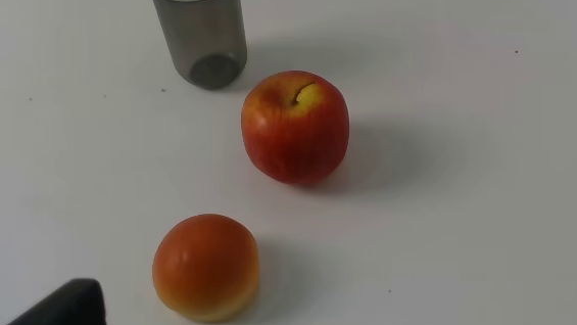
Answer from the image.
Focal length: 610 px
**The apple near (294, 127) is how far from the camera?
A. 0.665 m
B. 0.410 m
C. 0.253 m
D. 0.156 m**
B. 0.410 m

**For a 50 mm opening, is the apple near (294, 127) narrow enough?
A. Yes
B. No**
B. No

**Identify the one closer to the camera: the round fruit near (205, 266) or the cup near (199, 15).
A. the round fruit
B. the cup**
A. the round fruit

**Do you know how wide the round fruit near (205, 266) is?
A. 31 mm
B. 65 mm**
B. 65 mm

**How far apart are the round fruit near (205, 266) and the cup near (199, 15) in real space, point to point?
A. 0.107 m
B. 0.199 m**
B. 0.199 m

